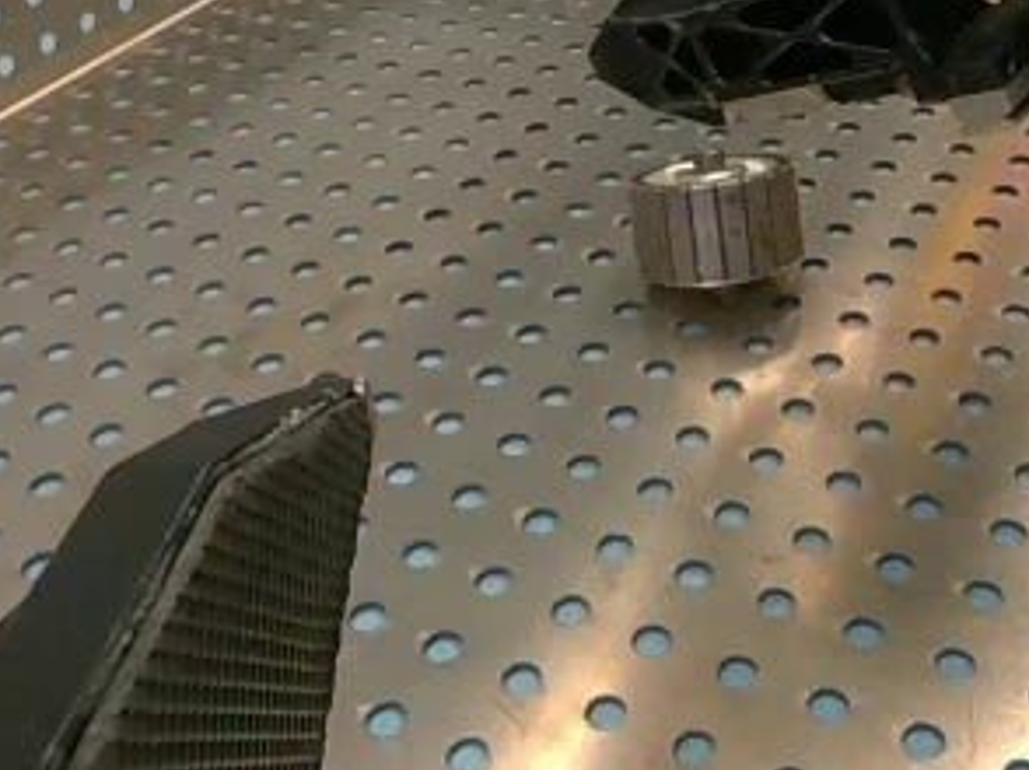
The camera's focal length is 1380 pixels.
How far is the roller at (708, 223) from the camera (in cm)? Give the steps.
Real size ≈ 3.3 cm
Edge pixels: (635, 231), (799, 215)
Size in the image = √((799 − 635)² + (231 − 215)²) = 165 px
Depth = focal length × real size / size in the image = 1380 × 3.3 / 165 = 27.6 cm
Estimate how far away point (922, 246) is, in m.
0.301
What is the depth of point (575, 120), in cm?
35.0
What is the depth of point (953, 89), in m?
0.215
